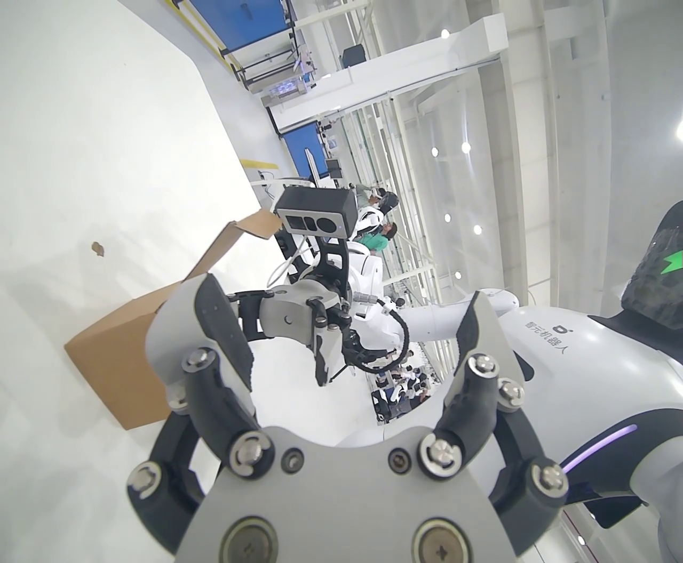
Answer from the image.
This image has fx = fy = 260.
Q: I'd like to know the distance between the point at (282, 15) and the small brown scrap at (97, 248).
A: Straight-line distance, the point at (282, 15) to the small brown scrap at (97, 248): 433cm.
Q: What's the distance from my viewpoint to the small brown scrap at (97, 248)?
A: The small brown scrap at (97, 248) has a depth from the camera of 21cm.
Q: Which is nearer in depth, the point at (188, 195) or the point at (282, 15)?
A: Measured from the camera, the closer of the point at (188, 195) and the point at (282, 15) is the point at (188, 195).
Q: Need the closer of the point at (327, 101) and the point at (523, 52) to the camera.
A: From the camera's viewpoint, the closer of the point at (327, 101) and the point at (523, 52) is the point at (523, 52).
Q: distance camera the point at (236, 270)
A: Along the camera's viewing axis, the point at (236, 270) is 47cm out.
